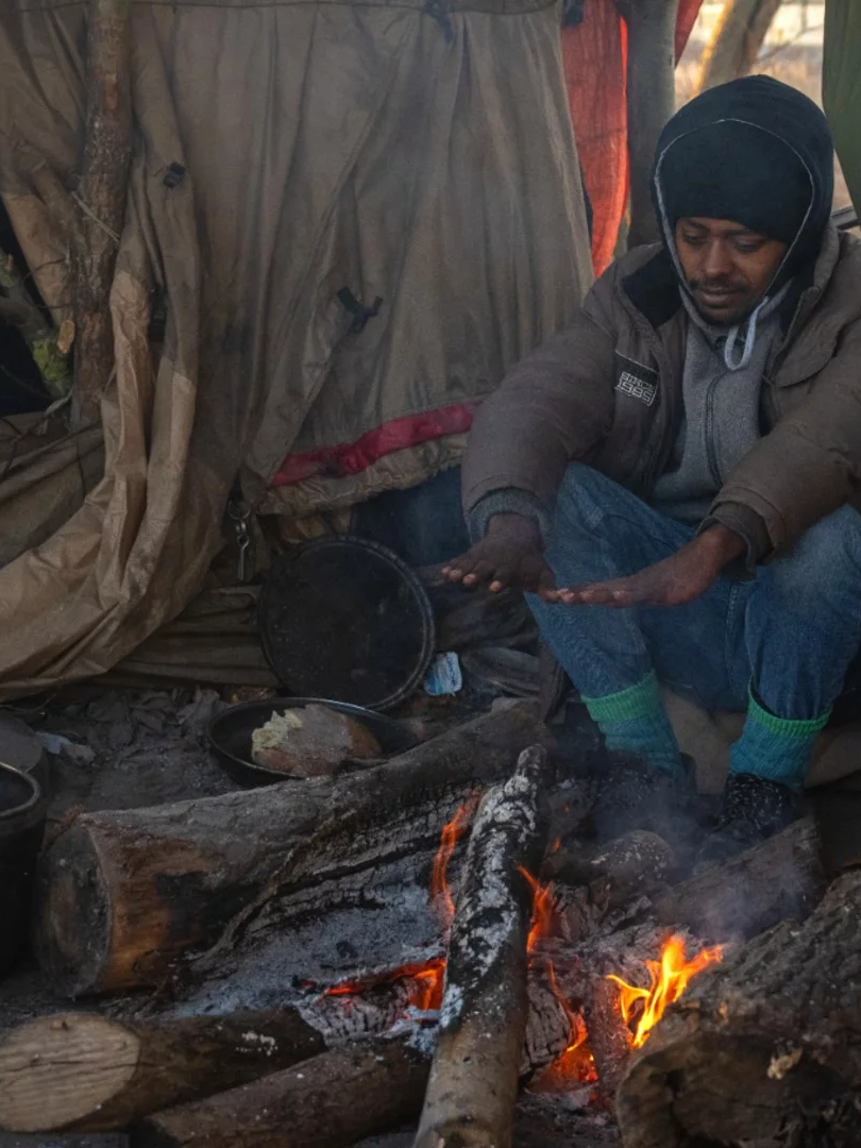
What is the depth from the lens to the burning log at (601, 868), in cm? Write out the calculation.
Edge pixels: (547, 877), (670, 845)
Physical span across the view ≈ 27.1 cm
Apparent span = √((670 − 547)² + (877 − 845)²) = 127 px
Focal length ≈ 1630 px
Depth = focal length × physical span / apparent span = 1630 × 27.1 / 127 = 347.8 cm
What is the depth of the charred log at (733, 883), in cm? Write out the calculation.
Edge pixels: (657, 921), (820, 843)
Physical span across the view ≈ 36.5 cm
Apparent span = √((820 − 657)² + (921 − 843)²) = 181 px
Depth = focal length × physical span / apparent span = 1630 × 36.5 / 181 = 328.7 cm
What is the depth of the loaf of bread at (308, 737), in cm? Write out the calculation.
Edge pixels: (250, 758), (376, 739)
Physical span across the view ≈ 32.2 cm
Apparent span = √((376 − 250)² + (758 − 739)²) = 127 px
Depth = focal length × physical span / apparent span = 1630 × 32.2 / 127 = 413.3 cm
